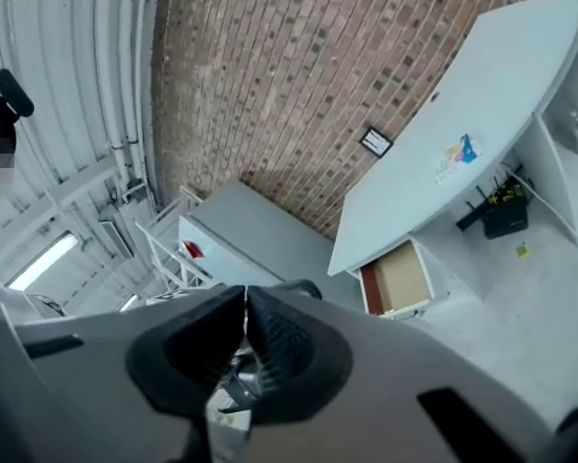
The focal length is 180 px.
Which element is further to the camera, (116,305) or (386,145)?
(116,305)

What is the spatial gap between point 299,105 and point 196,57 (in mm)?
797

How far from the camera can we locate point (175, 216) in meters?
1.614

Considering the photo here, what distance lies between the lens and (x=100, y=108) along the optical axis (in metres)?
0.882

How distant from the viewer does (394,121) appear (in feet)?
2.665

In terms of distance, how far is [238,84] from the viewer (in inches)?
34.35

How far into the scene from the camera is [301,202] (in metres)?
1.391

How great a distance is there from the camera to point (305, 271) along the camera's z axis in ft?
3.985

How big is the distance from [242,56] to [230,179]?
2.829 ft

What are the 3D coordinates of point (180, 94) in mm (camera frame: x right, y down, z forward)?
(-804, -1047, 1001)

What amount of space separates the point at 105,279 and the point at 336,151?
3.916 meters

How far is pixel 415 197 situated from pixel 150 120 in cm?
211.2

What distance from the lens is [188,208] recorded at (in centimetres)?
179.3

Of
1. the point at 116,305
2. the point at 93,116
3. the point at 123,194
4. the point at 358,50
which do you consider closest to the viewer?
the point at 358,50

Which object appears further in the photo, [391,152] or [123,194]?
[123,194]

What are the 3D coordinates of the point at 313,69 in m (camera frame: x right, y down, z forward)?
(0.168, -0.817, 0.736)

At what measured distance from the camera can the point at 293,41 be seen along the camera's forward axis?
646 mm

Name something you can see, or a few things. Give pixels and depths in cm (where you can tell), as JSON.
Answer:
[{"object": "flat colourful packet", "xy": [456, 154]}, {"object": "drawer", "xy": [399, 277], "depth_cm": 76.6}]
